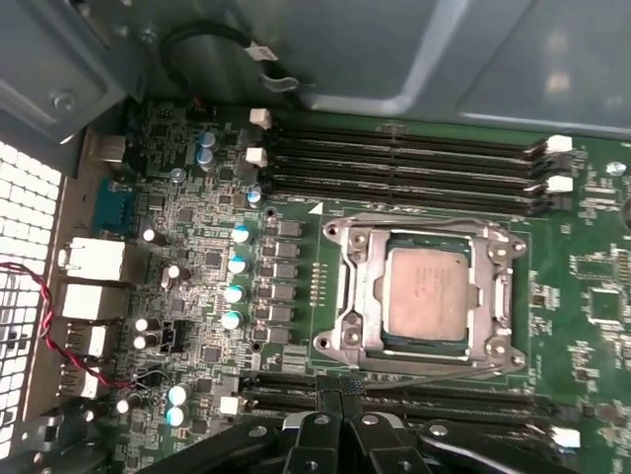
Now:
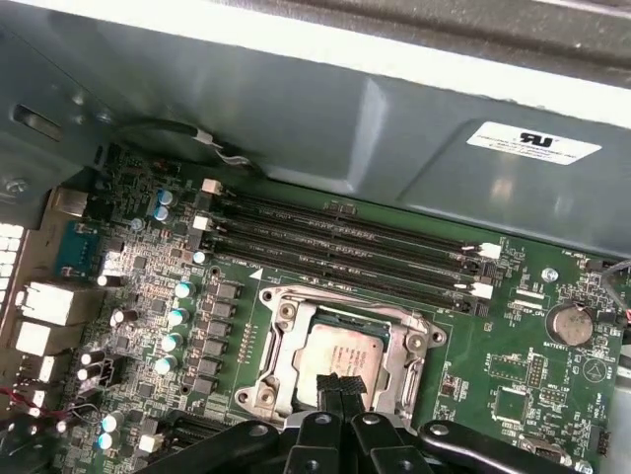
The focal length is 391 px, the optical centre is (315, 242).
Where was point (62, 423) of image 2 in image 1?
[123, 402]
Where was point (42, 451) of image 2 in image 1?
[97, 447]
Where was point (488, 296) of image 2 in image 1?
[569, 189]
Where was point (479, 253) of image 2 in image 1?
[545, 151]
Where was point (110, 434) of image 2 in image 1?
[180, 407]
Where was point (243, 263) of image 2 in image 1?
[300, 199]
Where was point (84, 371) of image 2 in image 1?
[141, 339]
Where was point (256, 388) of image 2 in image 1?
[338, 329]
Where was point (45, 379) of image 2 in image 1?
[97, 353]
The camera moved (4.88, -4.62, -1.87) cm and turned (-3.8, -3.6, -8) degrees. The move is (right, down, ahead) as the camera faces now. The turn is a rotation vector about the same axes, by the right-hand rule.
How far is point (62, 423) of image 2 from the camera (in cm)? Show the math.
In image 1: (123, 402)
Lens distortion: small
Corrected for the turn = (123, 402) rotated by (3.8, 3.6, 8) degrees = (139, 344)
Shift in y = 344 − 423 = -79 px
Pixels from centre = 344 − 242 = 102 px
Depth = (focal length × move down − pixels from centre × move ahead) ÷ shift = (391 × (-4.62) − 102 × (-1.87)) ÷ (-79) = (-1806.42 − (-190.74)) ÷ (-79) = -1615.68 ÷ (-79) = 20.5 cm
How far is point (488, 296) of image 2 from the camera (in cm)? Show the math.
In image 1: (569, 189)
Lens distortion: small
Corrected for the turn = (569, 189) rotated by (3.8, 3.6, 8) degrees = (615, 199)
Shift in x = 615 − 488 = 127 px
Pixels from centre = 615 − 315 = 300 px
Depth = (focal length × move right − pixels from centre × move ahead) ÷ shift = (391 × 4.88 − 300 × (-1.87)) ÷ 127 = (1908.08 − (-561)) ÷ 127 = 2469.08 ÷ 127 = 19.4 cm
